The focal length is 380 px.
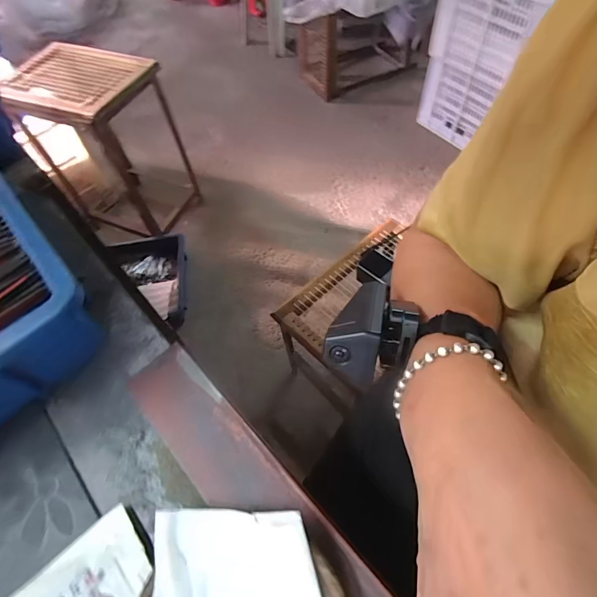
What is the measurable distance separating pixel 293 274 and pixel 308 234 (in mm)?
151

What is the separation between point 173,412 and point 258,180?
3.982 feet

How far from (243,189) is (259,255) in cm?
32.7

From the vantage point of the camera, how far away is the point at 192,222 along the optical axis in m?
1.214

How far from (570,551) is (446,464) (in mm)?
42

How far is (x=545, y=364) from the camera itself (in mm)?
214

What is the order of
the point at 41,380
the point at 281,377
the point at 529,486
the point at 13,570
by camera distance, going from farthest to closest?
the point at 281,377 → the point at 41,380 → the point at 13,570 → the point at 529,486

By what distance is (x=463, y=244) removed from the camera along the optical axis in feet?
0.807

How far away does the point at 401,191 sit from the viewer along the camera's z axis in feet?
4.110

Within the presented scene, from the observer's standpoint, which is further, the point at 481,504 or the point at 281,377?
the point at 281,377

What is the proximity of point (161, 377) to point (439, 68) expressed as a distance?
1.379 metres

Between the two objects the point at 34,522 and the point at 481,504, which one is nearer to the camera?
the point at 481,504

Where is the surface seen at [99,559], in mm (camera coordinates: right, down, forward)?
(-120, 157, 230)

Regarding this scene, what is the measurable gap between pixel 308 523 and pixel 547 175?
0.745ft

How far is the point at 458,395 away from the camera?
159 mm

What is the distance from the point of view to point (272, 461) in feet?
0.821

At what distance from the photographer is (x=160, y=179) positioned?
53.25 inches

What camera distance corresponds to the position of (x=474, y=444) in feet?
0.464

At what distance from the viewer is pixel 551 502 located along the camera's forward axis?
122mm

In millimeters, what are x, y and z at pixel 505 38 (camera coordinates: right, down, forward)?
(550, -694, 999)

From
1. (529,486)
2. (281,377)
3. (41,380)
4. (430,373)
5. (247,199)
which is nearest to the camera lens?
(529,486)

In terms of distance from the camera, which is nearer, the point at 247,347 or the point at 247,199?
the point at 247,347

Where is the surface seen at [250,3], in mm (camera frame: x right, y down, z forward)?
(-264, -1616, 2066)
